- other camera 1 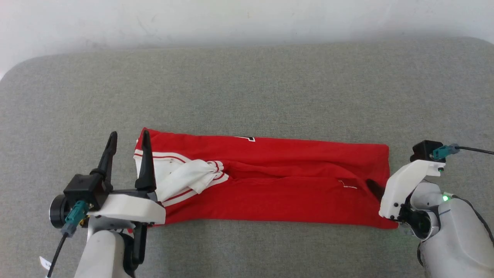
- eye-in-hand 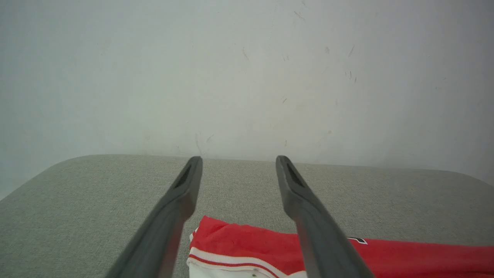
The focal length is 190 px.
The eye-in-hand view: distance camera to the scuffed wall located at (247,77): 48.0 centimeters.
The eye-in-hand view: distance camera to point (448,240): 24.5 centimeters.
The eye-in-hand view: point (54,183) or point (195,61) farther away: Point (195,61).
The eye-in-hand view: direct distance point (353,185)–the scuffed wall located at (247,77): 33.6 centimeters.
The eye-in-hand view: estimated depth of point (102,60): 45.1 centimeters.
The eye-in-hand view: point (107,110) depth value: 50.7 centimeters.
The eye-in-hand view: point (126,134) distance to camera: 54.1 centimeters.
